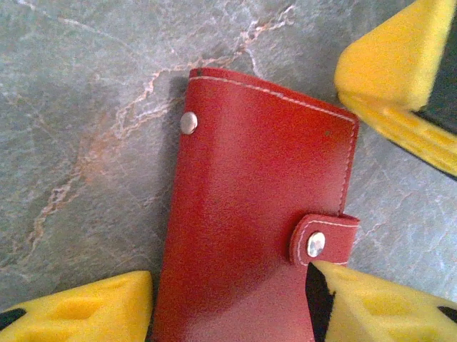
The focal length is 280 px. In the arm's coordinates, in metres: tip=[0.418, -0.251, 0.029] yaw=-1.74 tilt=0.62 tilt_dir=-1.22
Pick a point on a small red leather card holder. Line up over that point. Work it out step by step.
Small red leather card holder: pixel (250, 214)
Spot straight below the gripper: (228, 275)
Error right in the picture ≈ 0.006 m
Error up in the picture ≈ 0.021 m
Picture right, in the arm's axes = (cos(yaw), sin(yaw)) = (cos(-1.74), sin(-1.74)) = (-0.168, -0.986)
Picture up, in the arm's axes = (-sin(yaw), cos(yaw)) = (0.986, -0.168)
Move = error right * picture right + error up * picture up = 0.006 * (-0.168, -0.986) + 0.021 * (0.986, -0.168) = (0.020, -0.009) m
Target = tip + move = (0.418, -0.251) + (0.020, -0.009) = (0.438, -0.260) m
Length of the move = sqrt(0.020^2 + (-0.009)^2) = 0.022 m
Lined up to begin with (within 0.02 m)? 0.022 >= 0.02, so no
